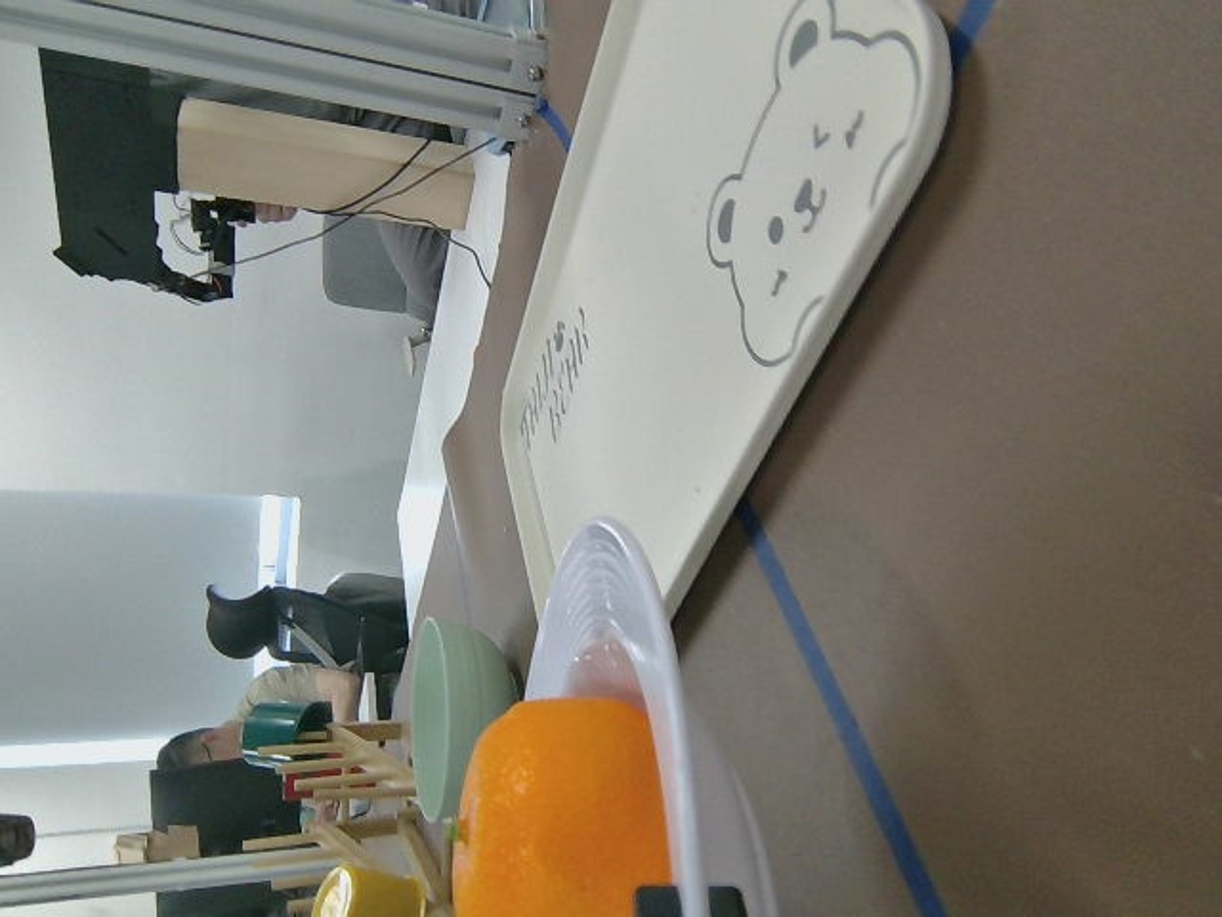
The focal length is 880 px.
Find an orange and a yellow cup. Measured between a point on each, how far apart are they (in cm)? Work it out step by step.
Orange: pixel (562, 820), depth ≈ 17.8 cm
Yellow cup: pixel (354, 889), depth ≈ 70.4 cm
Gap across the image ≈ 33.6 cm
Depth gap = 70.4 - 17.8 = 52.6 cm
Straight-line distance = √(gap across the image² + depth gap²) = √(33.6² + 52.6²) = 62.4 cm
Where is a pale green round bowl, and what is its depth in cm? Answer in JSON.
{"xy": [464, 686], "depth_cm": 56.3}
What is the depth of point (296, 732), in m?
0.899
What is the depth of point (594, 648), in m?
0.243
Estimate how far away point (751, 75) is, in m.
0.338
